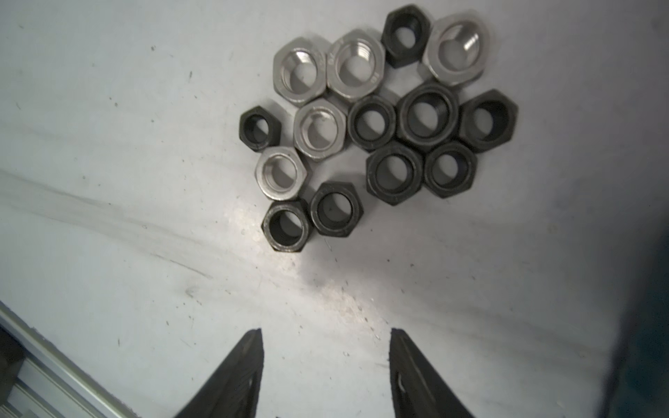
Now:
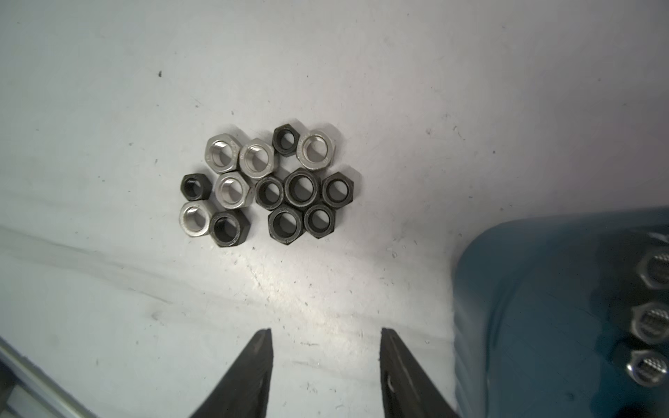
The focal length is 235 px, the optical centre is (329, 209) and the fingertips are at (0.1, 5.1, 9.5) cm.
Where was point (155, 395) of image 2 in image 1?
[189, 386]
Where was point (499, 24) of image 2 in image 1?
out of view
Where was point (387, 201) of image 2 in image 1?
[559, 144]
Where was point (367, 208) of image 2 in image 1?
[522, 153]
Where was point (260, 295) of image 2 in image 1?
[336, 275]
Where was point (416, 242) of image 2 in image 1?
[594, 211]
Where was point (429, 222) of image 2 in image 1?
[623, 181]
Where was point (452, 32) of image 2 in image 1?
out of view
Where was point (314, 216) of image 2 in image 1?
[436, 165]
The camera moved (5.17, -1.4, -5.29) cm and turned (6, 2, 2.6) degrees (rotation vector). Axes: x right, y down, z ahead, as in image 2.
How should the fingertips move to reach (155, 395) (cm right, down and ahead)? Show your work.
Same point in image 1: (189, 386)
Lens distortion: small
With the camera's turn undone = (189, 386) rotated by (-6, -2, -2.6) degrees = (173, 440)
Shift in y = 440 - 395 = 45 px
Pixels from centre = 440 - 209 = 231 px
Depth = (focal length * move down - pixels from centre * move ahead) / shift = (235 * (-1.4) - 231 * (-5.29)) / 45 = (-329 - (-1221.99)) / 45 = 892.99 / 45 = 19.8 cm
Right of the camera ≈ -14.7 cm
Down from the camera ≈ 14.7 cm
From the fingertips = (right, down, depth) - fingertips = (-14.7, 14.7, 19.8) - (0.1, 5.1, 9.5) = (-14.8, 9.6, 10.3) cm
Between the fingers? no
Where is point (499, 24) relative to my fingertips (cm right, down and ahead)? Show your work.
Same point in image 1: out of view, so can't triangulate
Estimated depth ≈ 14.2 cm
Right of the camera ≈ 10.4 cm
Down from the camera ≈ -10.4 cm
From the fingertips = (right, down, depth) - fingertips = (10.4, -10.4, 14.2) - (0.1, 5.1, 9.5) = (10.3, -15.5, 4.7) cm
Between the fingers? no
